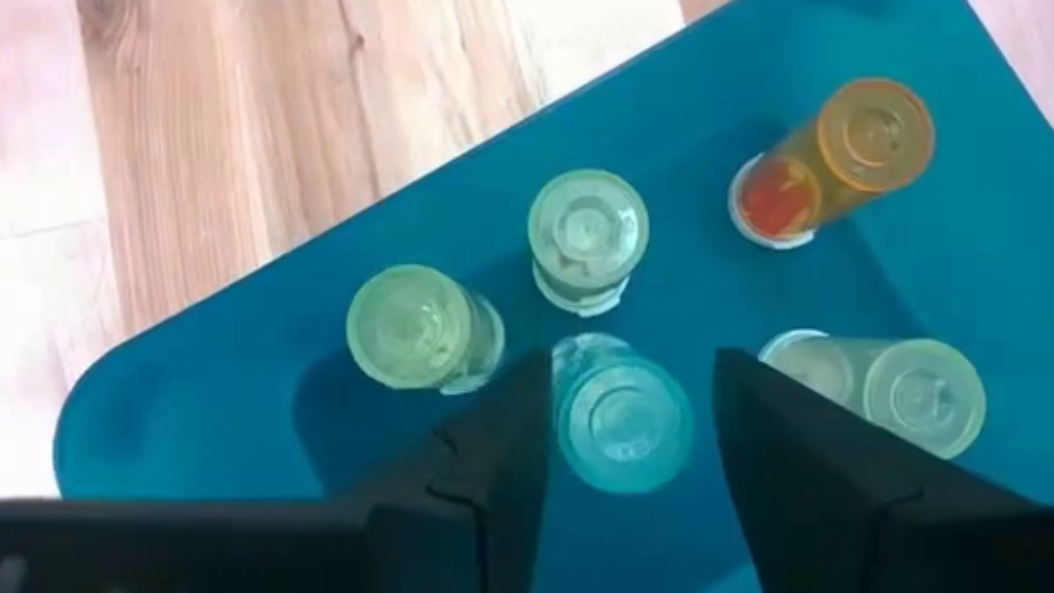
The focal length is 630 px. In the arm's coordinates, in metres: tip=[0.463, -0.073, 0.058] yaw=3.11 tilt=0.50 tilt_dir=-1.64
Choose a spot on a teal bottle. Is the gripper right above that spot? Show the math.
Teal bottle: at (619, 418)
Going straight down, the gripper lands at: (634, 370)
Error right in the picture ≈ -0.003 m
Error up in the picture ≈ -0.008 m
Picture right, in the arm's axes = (cos(yaw), sin(yaw)) = (cos(3.11), sin(3.11)) = (-1.000, 0.032)
Picture up, in the arm's axes = (-sin(yaw), cos(yaw)) = (-0.032, -1.000)
Move = error right * picture right + error up * picture up = -0.003 * (-1.000, 0.032) + (-0.008) * (-0.032, -1.000) = (0.003, 0.008) m
Target = tip + move = (0.463, -0.073) + (0.003, 0.008) = (0.466, -0.065) m
Length of the move = sqrt(0.003^2 + 0.008^2) = 0.009 m
Lined up (within 0.02 m)? 0.009 < 0.02, so yes
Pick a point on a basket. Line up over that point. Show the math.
Basket: at (1039, 261)
Going straight down, the gripper lands at: (634, 370)
Error right in the picture ≈ 0.092 m
Error up in the picture ≈ 0.023 m
Picture right, in the arm's axes = (cos(yaw), sin(yaw)) = (cos(3.11), sin(3.11)) = (-1.000, 0.032)
Picture up, in the arm's axes = (-sin(yaw), cos(yaw)) = (-0.032, -1.000)
Move = error right * picture right + error up * picture up = 0.092 * (-1.000, 0.032) + 0.023 * (-0.032, -1.000) = (-0.093, -0.020) m
Target = tip + move = (0.463, -0.073) + (-0.093, -0.020) = (0.370, -0.093) m
Length of the move = sqrt((-0.093)^2 + (-0.020)^2) = 0.095 m
Lined up before the move (within 0.02 m)? 0.095 >= 0.02, so no
